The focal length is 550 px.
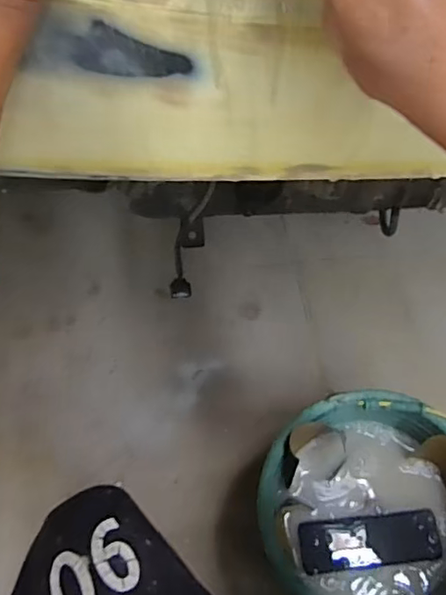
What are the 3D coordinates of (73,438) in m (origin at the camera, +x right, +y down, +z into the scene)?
(-0.253, 0.239, 0.975)

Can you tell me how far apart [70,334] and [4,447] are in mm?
222

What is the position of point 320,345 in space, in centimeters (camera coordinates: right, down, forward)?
(19.1, 9.2, 106.7)

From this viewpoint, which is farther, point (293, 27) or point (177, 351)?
point (177, 351)

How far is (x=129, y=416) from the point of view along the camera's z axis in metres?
0.98

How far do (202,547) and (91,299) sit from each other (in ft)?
1.62

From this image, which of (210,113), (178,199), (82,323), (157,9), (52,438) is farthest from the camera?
(82,323)

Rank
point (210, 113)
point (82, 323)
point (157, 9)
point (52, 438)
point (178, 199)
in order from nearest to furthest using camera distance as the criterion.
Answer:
point (157, 9), point (210, 113), point (178, 199), point (52, 438), point (82, 323)

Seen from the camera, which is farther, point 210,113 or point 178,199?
point 178,199

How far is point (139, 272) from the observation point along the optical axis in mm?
1113

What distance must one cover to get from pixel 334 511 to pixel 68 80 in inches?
25.82

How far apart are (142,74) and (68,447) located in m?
0.77

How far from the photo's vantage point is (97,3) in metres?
0.29

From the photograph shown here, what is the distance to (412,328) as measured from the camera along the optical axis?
1.04 m

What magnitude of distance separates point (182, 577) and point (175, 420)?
383 mm

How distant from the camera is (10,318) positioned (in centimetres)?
108.0

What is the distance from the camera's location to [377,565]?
0.73m

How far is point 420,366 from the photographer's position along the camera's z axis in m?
1.04

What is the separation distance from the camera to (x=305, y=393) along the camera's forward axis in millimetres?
1024

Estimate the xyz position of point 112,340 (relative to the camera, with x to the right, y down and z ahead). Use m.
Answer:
(-0.204, 0.078, 1.052)

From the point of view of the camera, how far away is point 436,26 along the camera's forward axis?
0.22m

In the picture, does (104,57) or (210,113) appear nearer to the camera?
(104,57)

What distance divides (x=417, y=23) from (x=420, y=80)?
0.02 m
